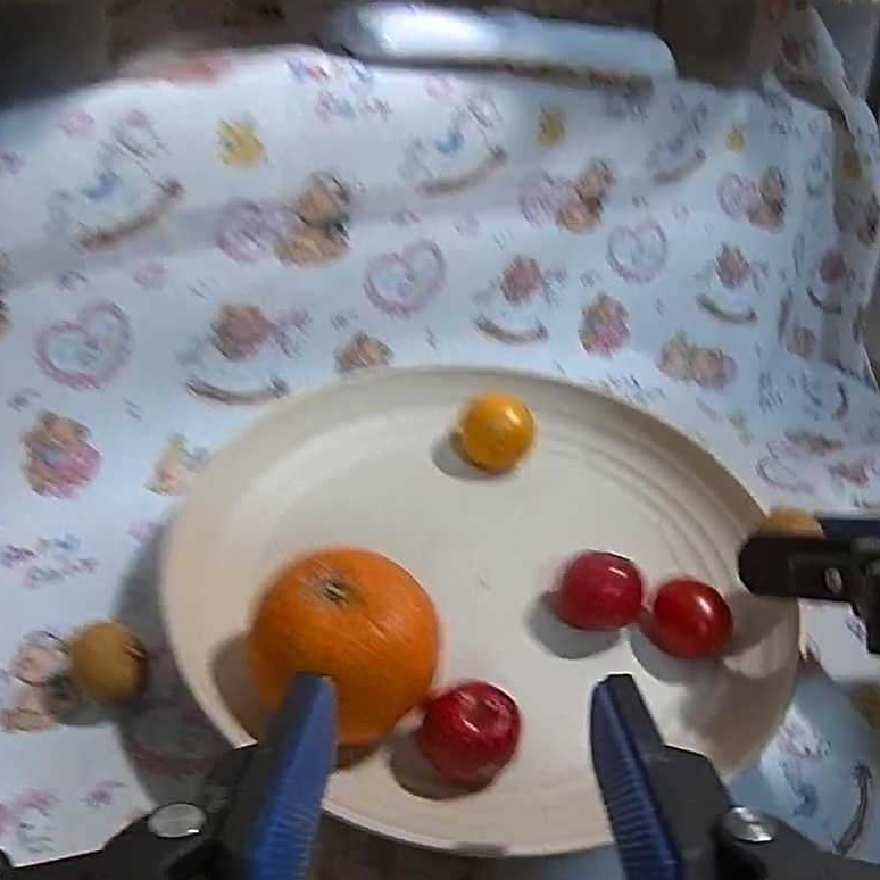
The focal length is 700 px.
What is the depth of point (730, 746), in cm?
16.7
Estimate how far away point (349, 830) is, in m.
0.163
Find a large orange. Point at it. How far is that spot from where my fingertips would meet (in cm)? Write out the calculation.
Where the fingertips would meet: at (454, 691), depth ≈ 13.1 cm
Large orange: at (342, 614), depth ≈ 16.1 cm
Ahead = object depth - fingertip depth = 16.1 - 13.1 = 3.0 cm
Right of the fingertips ≈ -2.6 cm
Down from the fingertips ≈ -1.0 cm
Straight-line distance = sqrt(ahead^2 + right^2 + down^2) = sqrt(3.0^2 + (-2.6)^2 + (-1.0)^2) = 4.1 cm
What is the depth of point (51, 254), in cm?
19.6
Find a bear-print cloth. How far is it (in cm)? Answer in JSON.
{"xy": [51, 301], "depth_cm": 20.7}
